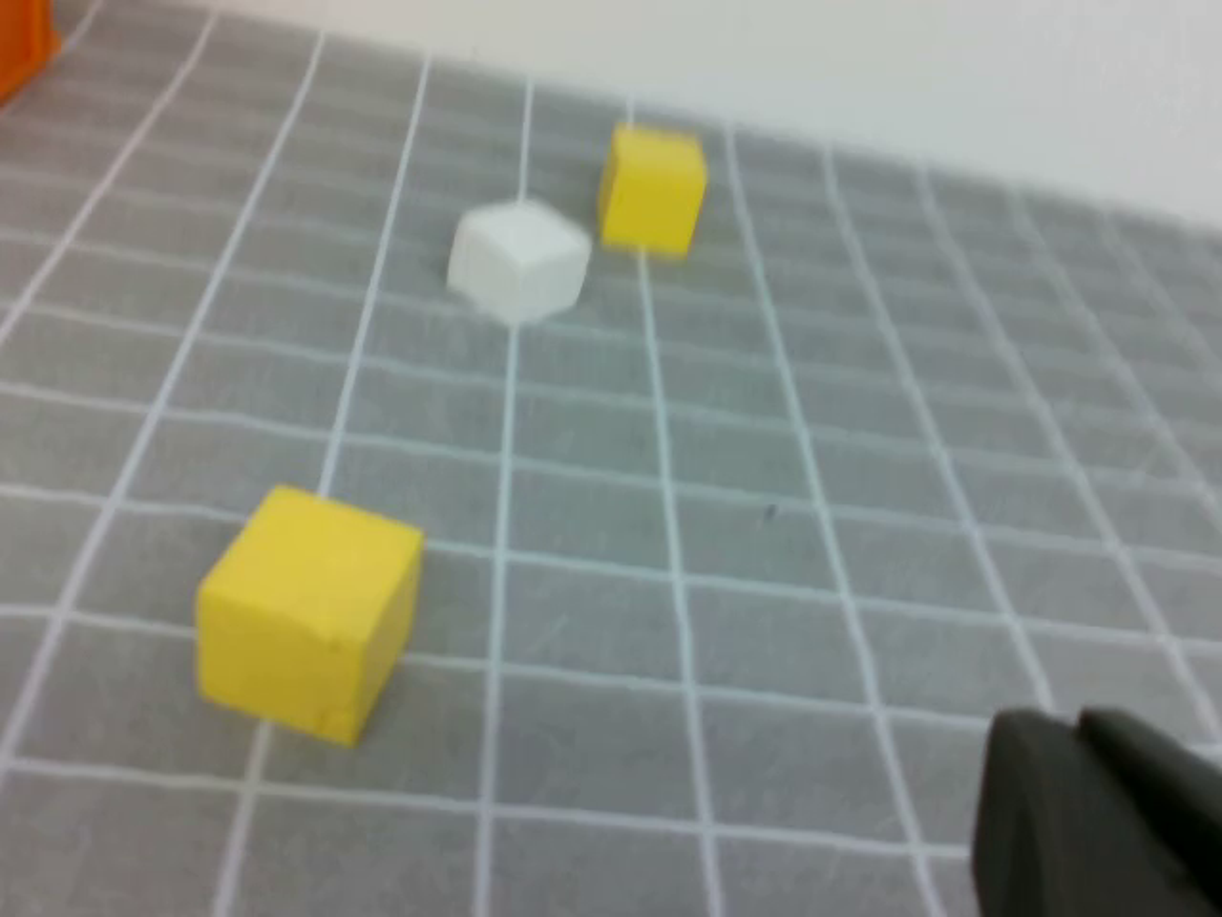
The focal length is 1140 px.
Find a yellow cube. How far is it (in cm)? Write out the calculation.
Position in the image: (308, 602)
Endpoints: (268, 718), (339, 506)
Size in pixels = √((339 − 268)² + (718 − 506)²) = 224 px
Actual size ≈ 4.8 cm
Depth = focal length × actual size ÷ size in pixels = 1140 × 4.8 ÷ 224 = 24.4 cm
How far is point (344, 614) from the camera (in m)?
0.231
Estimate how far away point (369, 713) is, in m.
0.254
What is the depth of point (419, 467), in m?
0.327
